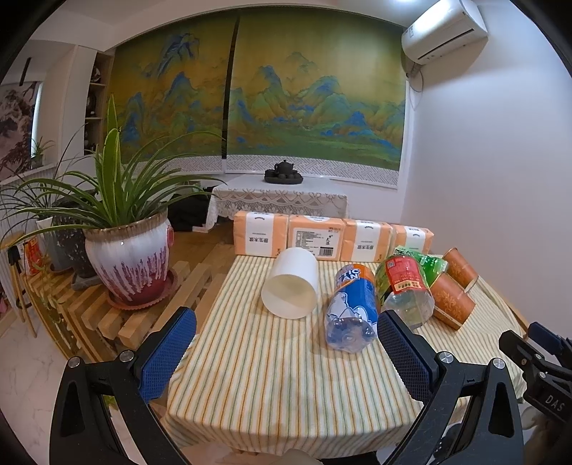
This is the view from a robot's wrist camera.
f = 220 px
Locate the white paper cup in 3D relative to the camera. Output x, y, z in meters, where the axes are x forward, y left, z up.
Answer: (0.284, -0.005, -0.058)
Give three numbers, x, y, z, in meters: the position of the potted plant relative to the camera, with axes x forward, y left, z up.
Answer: (0.248, 0.219, -0.020)
